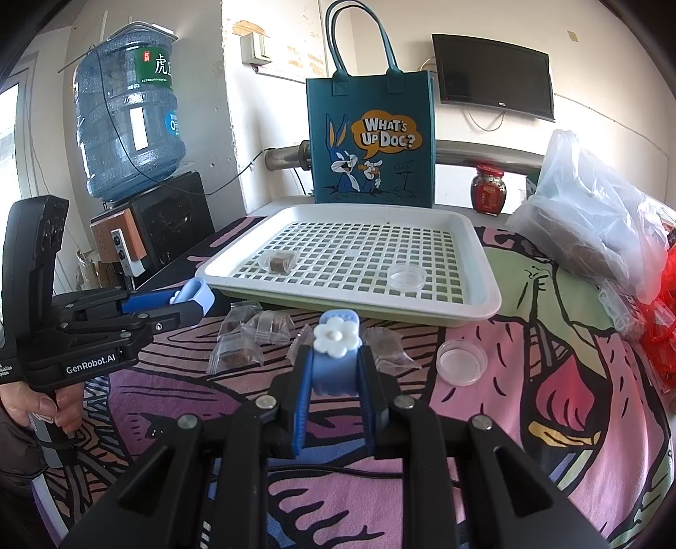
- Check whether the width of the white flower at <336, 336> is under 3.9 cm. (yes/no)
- yes
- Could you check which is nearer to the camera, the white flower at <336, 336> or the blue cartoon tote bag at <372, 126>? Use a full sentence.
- The nearer to the camera, of the white flower at <336, 336> and the blue cartoon tote bag at <372, 126>, is the white flower.
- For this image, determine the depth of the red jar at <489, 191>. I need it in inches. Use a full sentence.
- Looking through the camera, the red jar at <489, 191> is about 17.4 in away.
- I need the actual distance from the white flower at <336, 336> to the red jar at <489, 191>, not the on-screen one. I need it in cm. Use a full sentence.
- In the real scene, the white flower at <336, 336> and the red jar at <489, 191> are separated by 50.5 cm, point to point.
